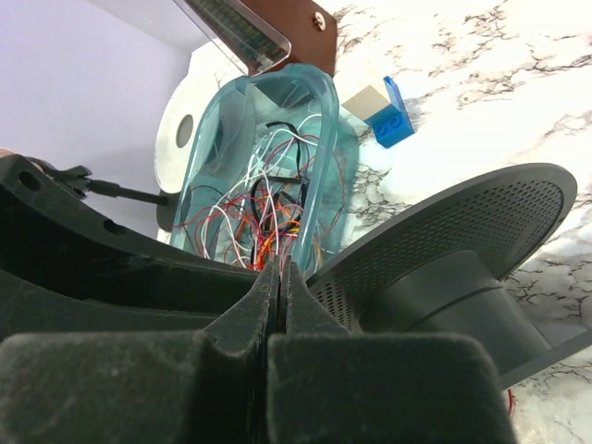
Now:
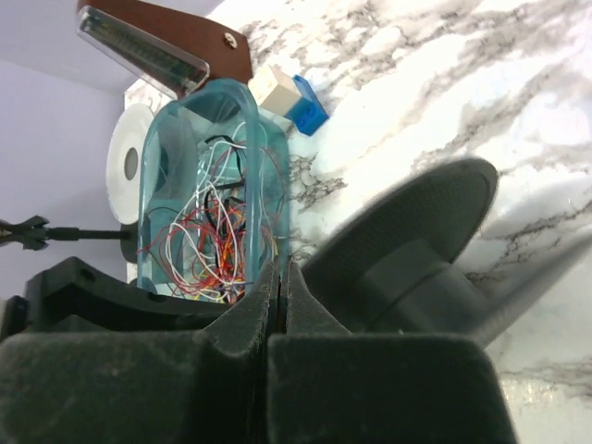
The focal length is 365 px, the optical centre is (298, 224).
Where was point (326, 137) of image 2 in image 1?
[406, 154]
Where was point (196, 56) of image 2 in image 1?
[279, 32]
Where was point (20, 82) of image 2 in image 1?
[93, 24]
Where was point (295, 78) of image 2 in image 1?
[385, 79]
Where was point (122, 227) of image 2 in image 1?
[161, 193]
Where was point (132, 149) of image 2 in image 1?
[189, 116]
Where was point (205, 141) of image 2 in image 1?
[266, 125]
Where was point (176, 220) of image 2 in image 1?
[218, 203]
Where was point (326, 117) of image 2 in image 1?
[412, 131]
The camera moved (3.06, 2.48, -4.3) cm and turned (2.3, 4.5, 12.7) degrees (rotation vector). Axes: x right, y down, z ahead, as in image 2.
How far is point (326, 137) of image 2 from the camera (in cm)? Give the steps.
In image 1: (406, 154)
Lens distortion: small
Corrected for the turn = (406, 154) rotated by (-2.3, -4.5, -12.7) degrees = (359, 152)
Parallax in x = 359 - 326 = 33 px
Pixels from centre = 359 - 298 = 61 px
Depth = (focal length * move right - pixels from centre * move ahead) / parallax = (365 * 3.06 - 61 * (-4.3)) / 33 = (1116.9 - (-262.3)) / 33 = 1379.2 / 33 = 41.8 cm
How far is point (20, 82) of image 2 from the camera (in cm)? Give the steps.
In image 1: (93, 24)
Lens distortion: small
Corrected for the turn = (93, 24) rotated by (-2.3, -4.5, -12.7) degrees = (18, 87)
Parallax in y = 87 - 82 = 5 px, too small to triangulate
Depth by eye ≈ 68.1 cm
